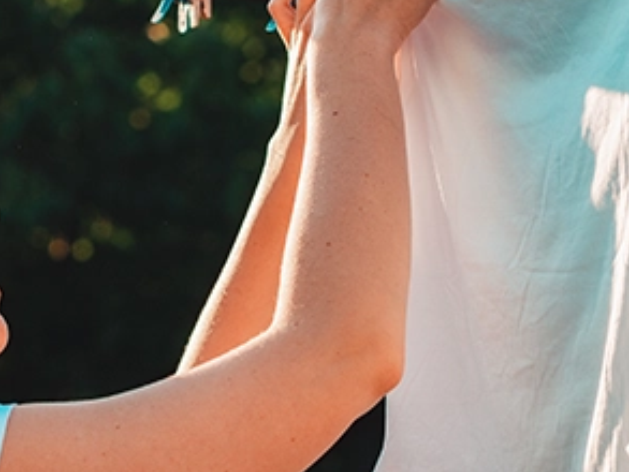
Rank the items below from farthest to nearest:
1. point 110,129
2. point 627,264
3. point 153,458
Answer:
1. point 110,129
2. point 627,264
3. point 153,458

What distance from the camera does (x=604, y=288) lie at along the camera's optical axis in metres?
1.76

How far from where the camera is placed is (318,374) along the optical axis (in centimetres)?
129

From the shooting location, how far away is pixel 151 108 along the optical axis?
8409mm

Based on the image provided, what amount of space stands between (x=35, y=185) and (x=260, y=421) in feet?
22.0

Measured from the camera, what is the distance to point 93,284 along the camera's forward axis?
338 inches

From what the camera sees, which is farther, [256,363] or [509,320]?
[509,320]

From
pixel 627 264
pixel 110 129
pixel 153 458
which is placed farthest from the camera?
pixel 110 129

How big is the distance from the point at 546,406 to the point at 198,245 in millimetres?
6800

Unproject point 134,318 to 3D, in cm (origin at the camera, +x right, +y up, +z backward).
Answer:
(-87, -40, -851)

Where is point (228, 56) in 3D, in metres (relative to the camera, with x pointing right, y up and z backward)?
(-0.41, 0.86, -8.42)

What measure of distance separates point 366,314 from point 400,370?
0.07 m

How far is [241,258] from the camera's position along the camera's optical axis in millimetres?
1744

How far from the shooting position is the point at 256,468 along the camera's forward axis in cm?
128

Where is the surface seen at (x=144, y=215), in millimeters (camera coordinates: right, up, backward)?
(-803, 97, -8354)

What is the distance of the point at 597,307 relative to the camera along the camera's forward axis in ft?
5.78

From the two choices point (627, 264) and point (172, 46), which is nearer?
point (627, 264)

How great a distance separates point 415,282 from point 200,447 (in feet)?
2.28

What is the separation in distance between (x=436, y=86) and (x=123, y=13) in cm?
702

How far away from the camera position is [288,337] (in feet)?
4.27

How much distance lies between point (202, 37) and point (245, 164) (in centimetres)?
63

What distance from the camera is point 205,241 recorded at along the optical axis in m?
8.54

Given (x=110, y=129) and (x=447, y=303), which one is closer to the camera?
(x=447, y=303)
